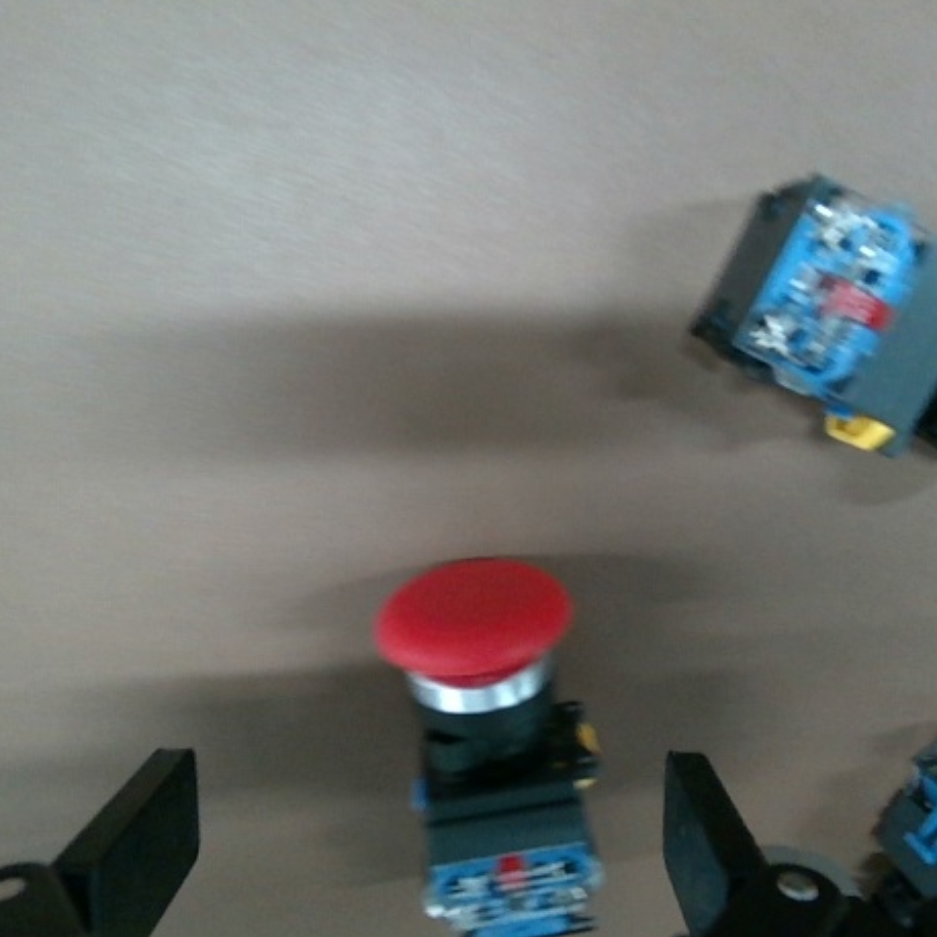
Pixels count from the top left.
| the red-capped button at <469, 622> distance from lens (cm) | 15.2 |
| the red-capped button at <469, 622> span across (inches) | 1.5 |
